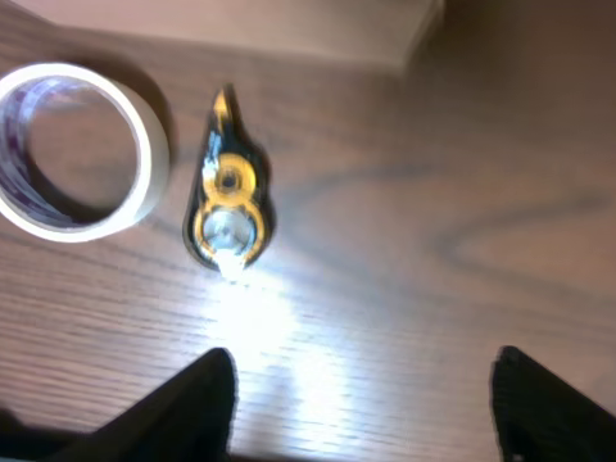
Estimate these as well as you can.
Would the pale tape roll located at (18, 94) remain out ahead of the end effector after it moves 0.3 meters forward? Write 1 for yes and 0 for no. 0
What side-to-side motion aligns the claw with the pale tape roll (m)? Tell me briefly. About 0.172 meters left, I think.
